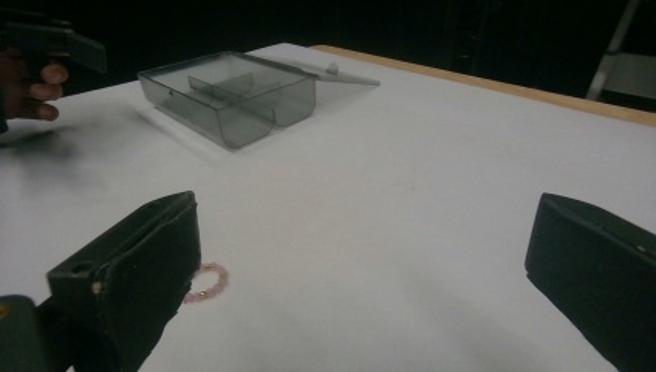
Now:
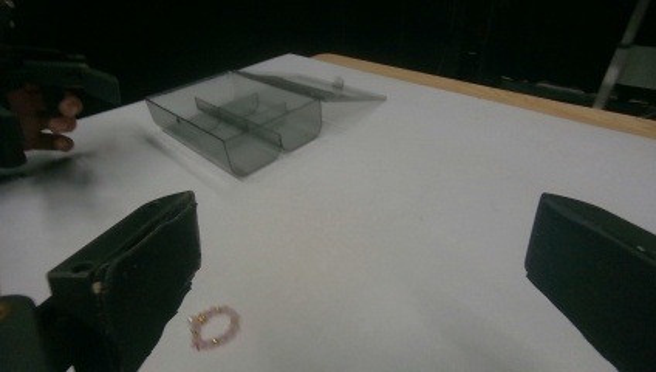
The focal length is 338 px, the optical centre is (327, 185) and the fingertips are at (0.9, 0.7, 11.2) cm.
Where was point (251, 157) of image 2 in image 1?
[244, 132]
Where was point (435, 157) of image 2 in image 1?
[428, 135]
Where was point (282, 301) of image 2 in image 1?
[272, 259]
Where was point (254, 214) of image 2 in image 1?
[246, 183]
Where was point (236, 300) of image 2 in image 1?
[225, 258]
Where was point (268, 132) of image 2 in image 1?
[262, 108]
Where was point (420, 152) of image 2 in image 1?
[413, 131]
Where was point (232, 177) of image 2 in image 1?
[225, 149]
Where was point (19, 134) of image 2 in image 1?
[2, 98]
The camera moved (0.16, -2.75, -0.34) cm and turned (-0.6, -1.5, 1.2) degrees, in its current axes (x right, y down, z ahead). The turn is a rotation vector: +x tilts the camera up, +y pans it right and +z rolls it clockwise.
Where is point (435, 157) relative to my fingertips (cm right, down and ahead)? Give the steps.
Match in image 1: (428, 135)
Lens distortion: small
With the camera's turn undone = (428, 135) rotated by (0.6, 1.5, -1.2) degrees = (437, 129)
Parallax in y = 129 - 157 = -28 px
Pixels from centre = 129 - 185 = -56 px
Depth = (focal length · move down - pixels from centre · move ahead) / parallax = (338 · (-2.75) - (-56) · (-0.34)) / (-28) = (-929.5 - 19.04) / (-28) = -948.54 / (-28) = 33.9 cm
Right of the camera = (x - centre x) · depth / focal length = (435 - 327) · 33.9 / 338 = 10.8 cm
Down from the camera = (y - centre y) · depth / focal length = (157 - 185) · 33.9 / 338 = -2.8 cm
Offset = (right, down, depth) - fingertips = (10.8, -2.8, 33.9) - (0.9, 0.7, 11.2) = (9.9, -3.5, 22.7) cm
Between the fingers? no
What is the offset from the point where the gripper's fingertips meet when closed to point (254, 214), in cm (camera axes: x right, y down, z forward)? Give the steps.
Match in image 1: (246, 183)
Lens distortion: small
With the camera's turn undone = (246, 183) rotated by (0.6, 1.5, -1.2) degrees = (255, 181)
Parallax in y = 181 - 214 = -33 px
Pixels from centre = 181 - 185 = -4 px
Depth = (focal length · move down - pixels from centre · move ahead) / parallax = (338 · (-2.75) - (-4) · (-0.34)) / (-33) = (-929.5 - 1.36) / (-33) = -930.86 / (-33) = 28.2 cm
Right of the camera = (x - centre x) · depth / focal length = (254 - 327) · 28.2 / 338 = -6.1 cm
Down from the camera = (y - centre y) · depth / focal length = (214 - 185) · 28.2 / 338 = 2.4 cm
Offset = (right, down, depth) - fingertips = (-6.1, 2.4, 28.2) - (0.9, 0.7, 11.2) = (-7.0, 1.7, 17.0) cm
Between the fingers? no
